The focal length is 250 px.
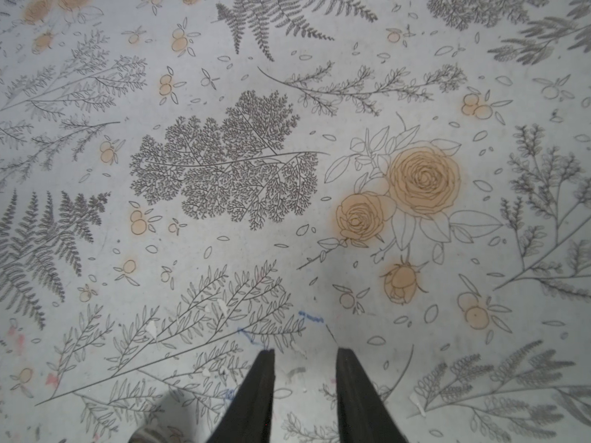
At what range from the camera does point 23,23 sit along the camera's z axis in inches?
8.84

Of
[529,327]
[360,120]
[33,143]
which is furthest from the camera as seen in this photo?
[33,143]

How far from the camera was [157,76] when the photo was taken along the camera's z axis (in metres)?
0.187

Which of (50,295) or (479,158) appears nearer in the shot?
(479,158)

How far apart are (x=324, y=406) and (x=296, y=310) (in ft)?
0.148

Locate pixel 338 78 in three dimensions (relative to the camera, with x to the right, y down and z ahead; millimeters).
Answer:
(28, -87, 160)

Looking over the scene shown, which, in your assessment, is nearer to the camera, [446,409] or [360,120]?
[446,409]

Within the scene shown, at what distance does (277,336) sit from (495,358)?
4.20 inches

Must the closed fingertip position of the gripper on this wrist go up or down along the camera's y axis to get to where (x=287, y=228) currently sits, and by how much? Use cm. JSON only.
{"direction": "up", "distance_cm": 4.7}

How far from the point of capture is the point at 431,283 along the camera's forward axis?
4.96 inches

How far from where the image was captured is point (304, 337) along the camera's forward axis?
13.3 centimetres

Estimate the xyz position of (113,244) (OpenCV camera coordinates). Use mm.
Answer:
(-118, 14, 167)

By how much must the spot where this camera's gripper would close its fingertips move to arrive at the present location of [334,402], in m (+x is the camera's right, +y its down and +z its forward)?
(0.015, 0.034, 0.029)

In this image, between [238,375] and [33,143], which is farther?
[33,143]

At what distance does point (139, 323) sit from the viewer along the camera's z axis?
152 millimetres

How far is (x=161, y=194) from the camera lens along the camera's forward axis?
167 millimetres

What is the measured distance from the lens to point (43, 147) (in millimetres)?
194

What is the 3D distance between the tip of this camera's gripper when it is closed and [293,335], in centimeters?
4.0

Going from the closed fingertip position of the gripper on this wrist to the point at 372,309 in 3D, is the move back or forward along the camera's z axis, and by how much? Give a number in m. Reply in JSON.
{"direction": "forward", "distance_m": 0.034}

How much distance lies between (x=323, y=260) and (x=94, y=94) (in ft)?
0.687

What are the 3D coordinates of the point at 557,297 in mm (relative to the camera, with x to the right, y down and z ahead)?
(126, 34, 114)

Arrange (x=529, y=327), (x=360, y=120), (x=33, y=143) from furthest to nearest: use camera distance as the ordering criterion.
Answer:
(x=33, y=143) → (x=360, y=120) → (x=529, y=327)

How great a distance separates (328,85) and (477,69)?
88 millimetres

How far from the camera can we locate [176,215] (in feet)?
0.532

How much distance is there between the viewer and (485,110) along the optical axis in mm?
138

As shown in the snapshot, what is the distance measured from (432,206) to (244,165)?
0.113 meters

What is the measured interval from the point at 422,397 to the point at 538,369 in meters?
0.054
